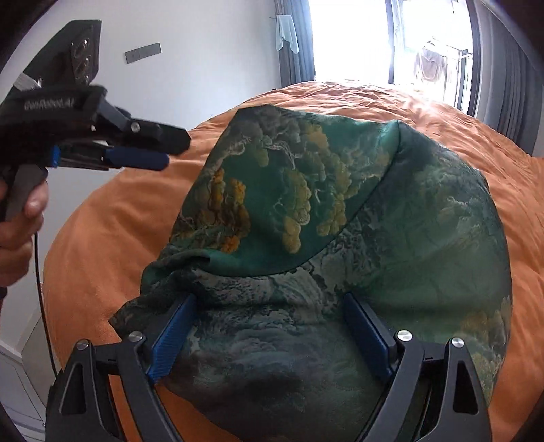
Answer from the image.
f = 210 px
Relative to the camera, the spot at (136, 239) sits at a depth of 21.1 centimetres.
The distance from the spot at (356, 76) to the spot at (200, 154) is 245.2 centimetres.
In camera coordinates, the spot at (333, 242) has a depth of 12.0 centimetres.
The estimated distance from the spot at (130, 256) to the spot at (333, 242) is 20.6 centimetres.
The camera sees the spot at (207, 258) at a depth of 11.3 centimetres.
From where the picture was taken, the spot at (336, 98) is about 57.3 centimetres away.
